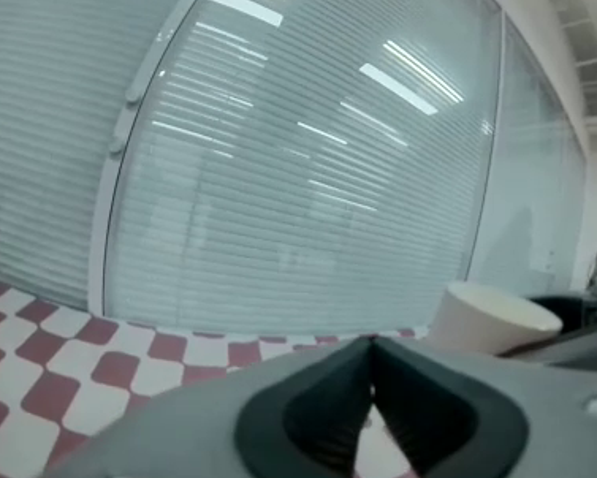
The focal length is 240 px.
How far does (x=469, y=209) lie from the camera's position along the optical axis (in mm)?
756

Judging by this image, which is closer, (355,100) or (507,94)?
(355,100)

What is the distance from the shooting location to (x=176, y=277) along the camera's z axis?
510mm

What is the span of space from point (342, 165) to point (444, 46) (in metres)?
0.654

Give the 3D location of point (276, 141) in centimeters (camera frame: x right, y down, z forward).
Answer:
(-5.6, -21.9, 52.5)

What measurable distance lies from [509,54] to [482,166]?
0.758 metres

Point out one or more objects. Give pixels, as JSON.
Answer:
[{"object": "cup", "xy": [493, 320]}]

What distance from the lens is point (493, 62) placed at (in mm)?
684

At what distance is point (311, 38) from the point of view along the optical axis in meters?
0.493

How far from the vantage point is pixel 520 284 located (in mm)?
1007

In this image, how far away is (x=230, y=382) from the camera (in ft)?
0.279

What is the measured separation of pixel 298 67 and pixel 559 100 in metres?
2.108

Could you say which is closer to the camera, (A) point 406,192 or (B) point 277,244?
(B) point 277,244

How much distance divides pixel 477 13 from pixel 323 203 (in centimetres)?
120.8

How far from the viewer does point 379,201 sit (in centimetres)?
63.0

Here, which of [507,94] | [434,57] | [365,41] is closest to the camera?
[365,41]

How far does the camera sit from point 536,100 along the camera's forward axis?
2.754 feet

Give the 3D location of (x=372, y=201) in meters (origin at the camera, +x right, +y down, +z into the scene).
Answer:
(0.201, -0.102, 0.623)
